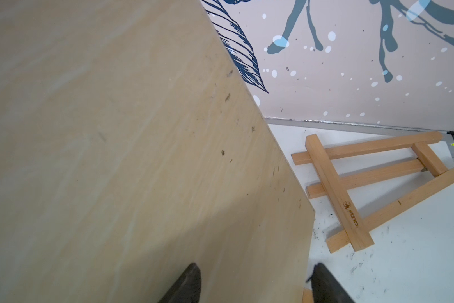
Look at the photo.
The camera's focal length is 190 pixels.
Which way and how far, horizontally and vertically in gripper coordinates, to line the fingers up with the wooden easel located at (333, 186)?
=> 12.0 centimetres to the right / 7.3 centimetres down
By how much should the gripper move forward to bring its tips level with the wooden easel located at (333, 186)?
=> 19.2 centimetres
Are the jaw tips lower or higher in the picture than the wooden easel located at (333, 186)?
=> lower
